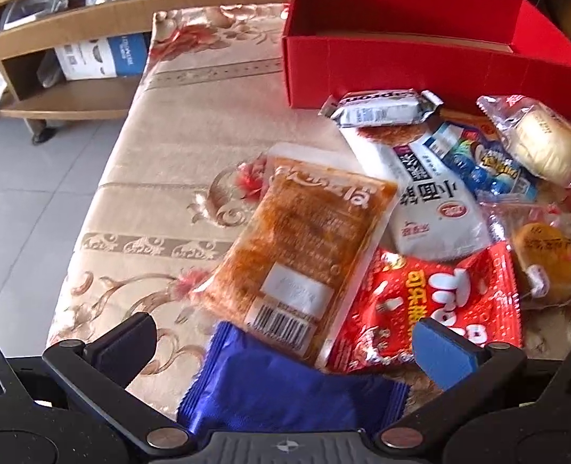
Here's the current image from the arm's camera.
the red box @ x=438, y=78 depth: 289 mm.
point x=221, y=293 depth value: 211 mm.
the blue packet @ x=288, y=395 camera distance: 178 mm.
distance from camera to point x=394, y=201: 229 mm.
point x=237, y=189 camera depth: 277 mm.
point x=194, y=202 distance from viewpoint: 272 mm.
point x=164, y=114 camera range: 342 mm.
point x=565, y=3 farther than point x=154, y=96 by: 123 mm.
